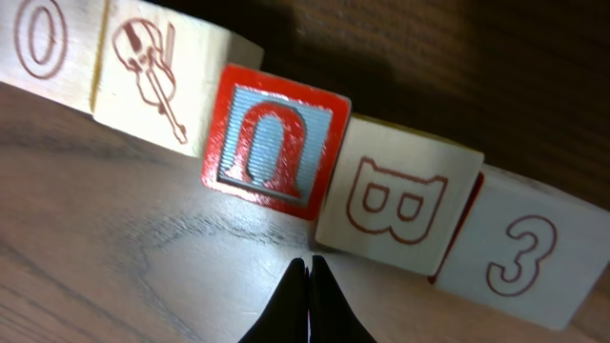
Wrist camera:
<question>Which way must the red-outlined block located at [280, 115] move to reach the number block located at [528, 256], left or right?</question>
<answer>right</answer>
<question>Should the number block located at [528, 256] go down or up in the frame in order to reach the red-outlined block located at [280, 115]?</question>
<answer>up</answer>
